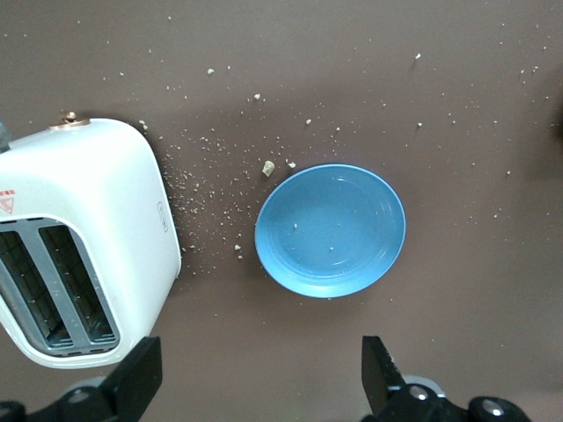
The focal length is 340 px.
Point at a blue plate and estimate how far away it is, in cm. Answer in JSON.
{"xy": [331, 226], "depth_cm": 46.1}
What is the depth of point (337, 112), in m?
0.404
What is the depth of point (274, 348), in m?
0.559
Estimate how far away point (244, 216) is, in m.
0.455
